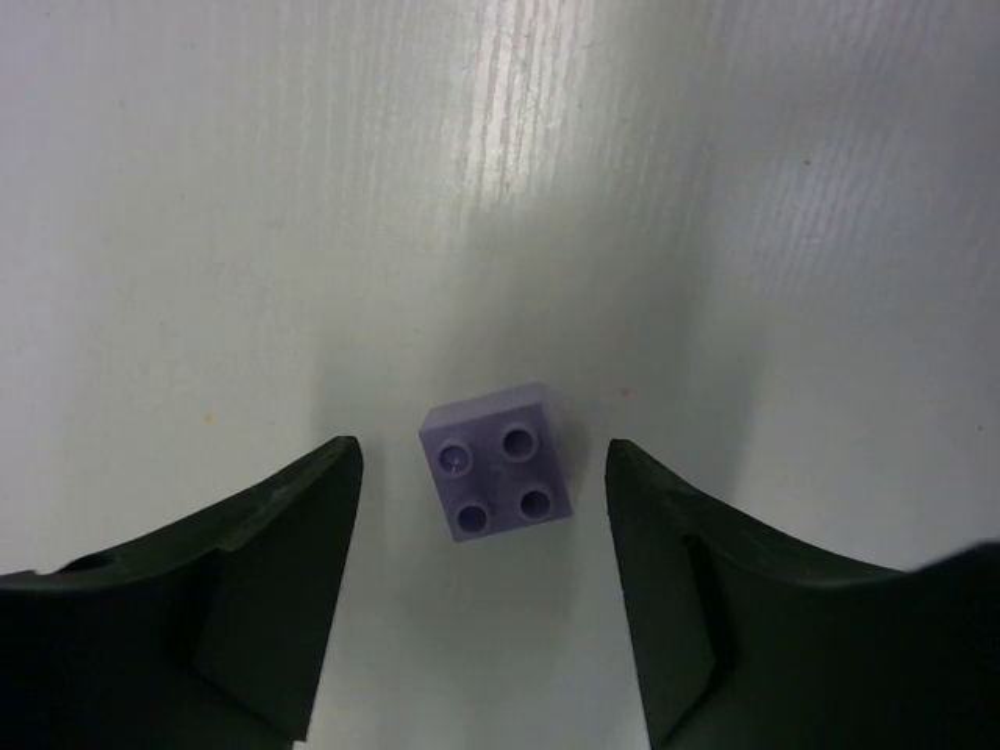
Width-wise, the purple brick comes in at 0.029 m.
